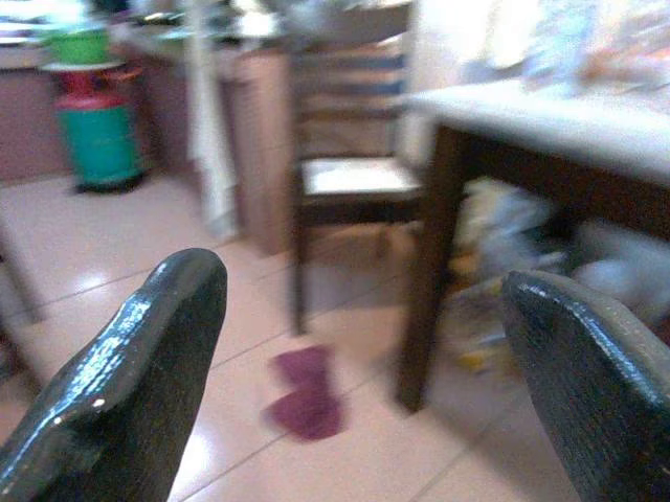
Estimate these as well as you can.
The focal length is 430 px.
Along the camera's viewing axis, the point at [625, 73] is 71.7cm out.
Measured from the camera, the point at [194, 45] is 120.9cm away.
The estimated depth of the point at [546, 370] from the camera is 8.2cm.
The camera's distance to the point at [630, 348] comes out to 6.5cm.
The photo places the point at [565, 413] at a depth of 7.6cm.
Of the pair the point at [583, 331] and the point at [630, 274], the one farther out is the point at [630, 274].
